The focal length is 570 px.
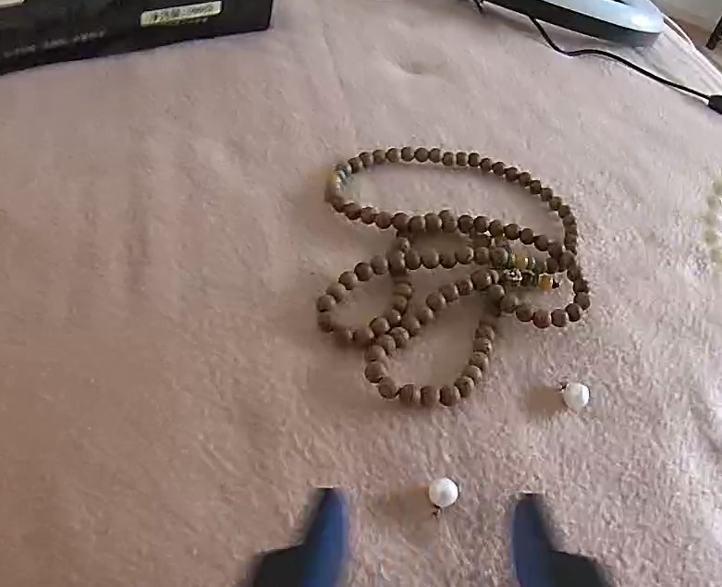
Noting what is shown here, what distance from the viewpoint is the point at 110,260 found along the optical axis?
0.19 meters

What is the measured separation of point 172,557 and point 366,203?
15.3cm

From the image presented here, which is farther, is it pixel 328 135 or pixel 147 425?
pixel 328 135

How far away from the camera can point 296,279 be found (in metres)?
0.20

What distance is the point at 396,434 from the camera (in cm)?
16.7

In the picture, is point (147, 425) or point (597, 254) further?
point (597, 254)

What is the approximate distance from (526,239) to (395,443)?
0.10 metres

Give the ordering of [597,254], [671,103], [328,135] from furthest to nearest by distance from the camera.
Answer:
[671,103]
[328,135]
[597,254]

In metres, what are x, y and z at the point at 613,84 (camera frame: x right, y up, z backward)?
(0.176, 0.156, -0.364)

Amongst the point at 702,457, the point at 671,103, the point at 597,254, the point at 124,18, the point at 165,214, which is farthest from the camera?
the point at 671,103

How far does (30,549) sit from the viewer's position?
127 millimetres

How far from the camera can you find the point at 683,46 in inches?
19.20

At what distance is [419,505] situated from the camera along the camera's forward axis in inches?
6.06

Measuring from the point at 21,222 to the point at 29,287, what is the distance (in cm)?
3.7

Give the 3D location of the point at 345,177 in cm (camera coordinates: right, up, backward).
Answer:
(-0.7, 4.9, -23.6)

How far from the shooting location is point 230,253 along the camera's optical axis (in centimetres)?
20.3

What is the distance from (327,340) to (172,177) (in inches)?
4.02

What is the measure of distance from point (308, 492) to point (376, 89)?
8.61 inches

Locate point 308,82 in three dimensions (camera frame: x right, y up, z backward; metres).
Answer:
(-0.030, 0.112, -0.289)

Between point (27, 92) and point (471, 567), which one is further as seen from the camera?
point (27, 92)

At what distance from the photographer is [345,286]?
0.20 metres

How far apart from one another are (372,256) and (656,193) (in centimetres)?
17.4

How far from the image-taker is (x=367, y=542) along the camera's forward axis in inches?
5.70
